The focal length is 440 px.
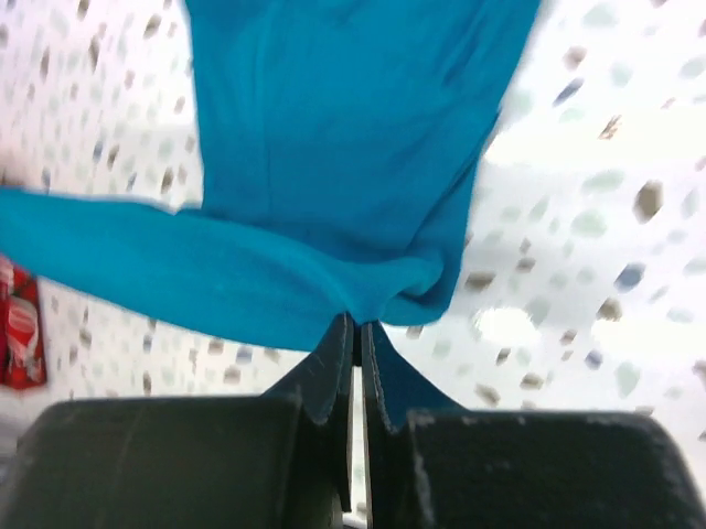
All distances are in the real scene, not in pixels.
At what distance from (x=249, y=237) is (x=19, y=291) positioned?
0.44 meters

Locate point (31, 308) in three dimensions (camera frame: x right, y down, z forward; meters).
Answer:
(-0.378, 0.042, 0.490)

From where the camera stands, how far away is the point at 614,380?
272 mm

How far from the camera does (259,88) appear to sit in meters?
0.33

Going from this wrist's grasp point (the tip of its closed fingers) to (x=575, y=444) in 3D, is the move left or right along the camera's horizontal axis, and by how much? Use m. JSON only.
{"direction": "right", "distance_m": 0.017}

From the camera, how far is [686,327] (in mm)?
253

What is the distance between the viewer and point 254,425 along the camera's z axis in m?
0.03

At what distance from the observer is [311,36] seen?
0.31 meters

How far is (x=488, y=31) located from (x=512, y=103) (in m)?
0.05

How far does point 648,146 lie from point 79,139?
1.601ft

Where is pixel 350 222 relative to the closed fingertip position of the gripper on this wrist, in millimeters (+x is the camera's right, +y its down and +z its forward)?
(-7, -54, 169)

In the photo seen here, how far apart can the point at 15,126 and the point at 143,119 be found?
193 mm

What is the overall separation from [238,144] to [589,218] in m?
0.26

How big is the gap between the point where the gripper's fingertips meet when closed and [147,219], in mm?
151

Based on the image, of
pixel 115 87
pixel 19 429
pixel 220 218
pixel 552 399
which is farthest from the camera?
pixel 19 429

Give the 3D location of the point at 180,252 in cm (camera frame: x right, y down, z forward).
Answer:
(-9.5, -1.0, 22.7)

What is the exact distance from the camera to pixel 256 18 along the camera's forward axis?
1.081ft

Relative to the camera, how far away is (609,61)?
248mm

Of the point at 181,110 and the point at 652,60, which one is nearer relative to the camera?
the point at 652,60

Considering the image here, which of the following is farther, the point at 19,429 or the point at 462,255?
the point at 19,429

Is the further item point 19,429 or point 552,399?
point 19,429

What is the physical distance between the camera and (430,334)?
1.039 ft

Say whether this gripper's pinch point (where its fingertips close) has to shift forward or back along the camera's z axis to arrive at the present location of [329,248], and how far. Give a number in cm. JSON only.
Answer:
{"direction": "forward", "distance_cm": 17.3}

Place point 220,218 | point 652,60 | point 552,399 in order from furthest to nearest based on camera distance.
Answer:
point 220,218 → point 552,399 → point 652,60

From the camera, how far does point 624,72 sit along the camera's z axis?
24.6 cm

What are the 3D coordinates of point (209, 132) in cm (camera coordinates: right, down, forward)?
(-12.8, -11.6, 36.2)
